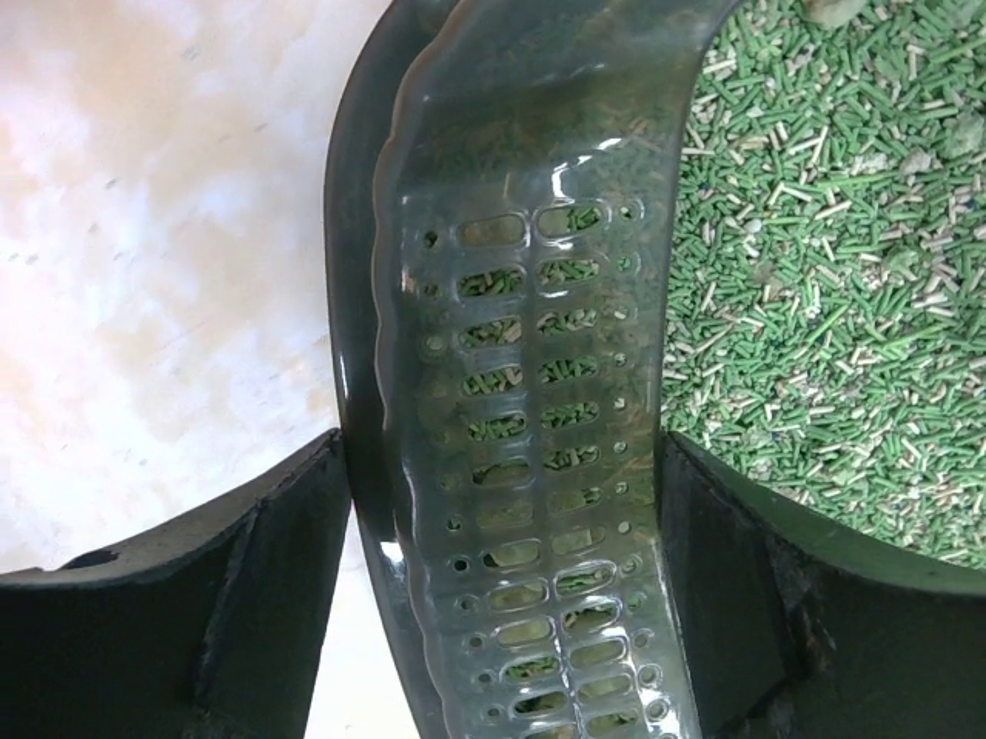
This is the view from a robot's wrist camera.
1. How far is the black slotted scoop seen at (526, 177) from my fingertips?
6.6 cm
